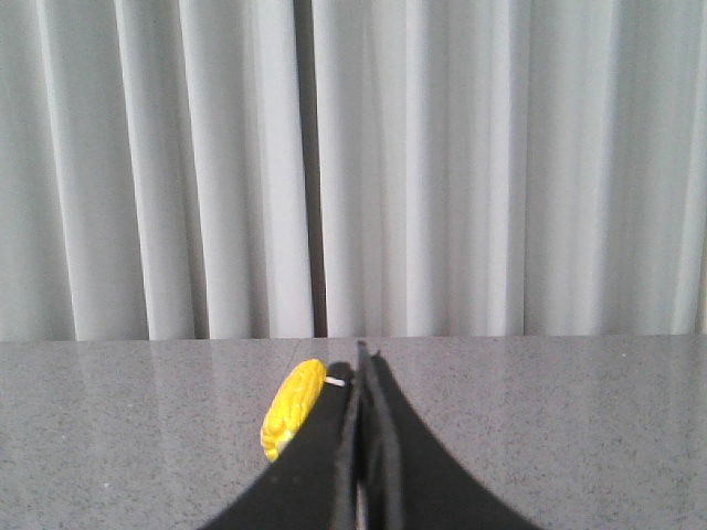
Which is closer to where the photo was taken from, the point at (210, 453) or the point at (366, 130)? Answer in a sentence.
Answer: Of the point at (366, 130) and the point at (210, 453), the one nearer the lens is the point at (210, 453).
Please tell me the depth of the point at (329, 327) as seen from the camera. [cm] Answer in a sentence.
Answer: Looking through the camera, the point at (329, 327) is about 78.2 cm away.
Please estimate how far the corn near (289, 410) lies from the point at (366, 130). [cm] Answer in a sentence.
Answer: The distance from the corn near (289, 410) to the point at (366, 130) is 40.2 cm.
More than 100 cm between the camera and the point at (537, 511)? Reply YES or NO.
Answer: NO
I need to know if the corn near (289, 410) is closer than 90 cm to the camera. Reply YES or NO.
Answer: YES
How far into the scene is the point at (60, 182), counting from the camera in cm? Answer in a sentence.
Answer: The range from the camera to the point at (60, 182) is 74.9 cm.
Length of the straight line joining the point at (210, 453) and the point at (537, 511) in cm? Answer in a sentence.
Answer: The straight-line distance between the point at (210, 453) and the point at (537, 511) is 27.8 cm.
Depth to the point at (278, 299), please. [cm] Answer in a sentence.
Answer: The image puts the point at (278, 299) at a depth of 78.2 cm.
